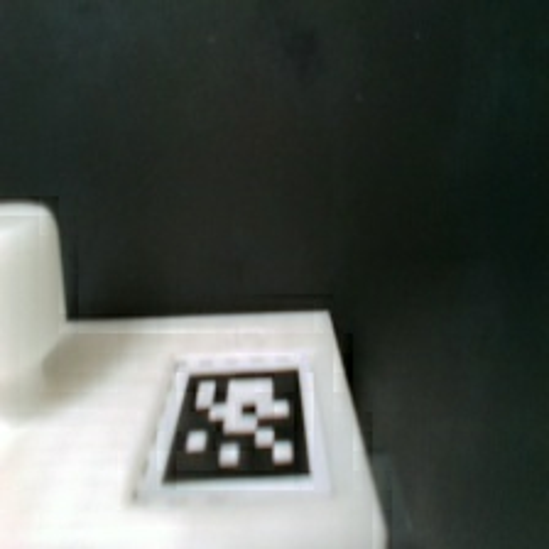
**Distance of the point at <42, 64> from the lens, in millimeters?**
80 millimeters

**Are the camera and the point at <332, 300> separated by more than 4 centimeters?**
yes

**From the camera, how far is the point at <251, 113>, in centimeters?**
8.2 centimeters

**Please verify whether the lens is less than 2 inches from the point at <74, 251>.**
no

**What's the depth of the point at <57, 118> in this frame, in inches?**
3.2 inches

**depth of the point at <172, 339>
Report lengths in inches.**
3.1 inches

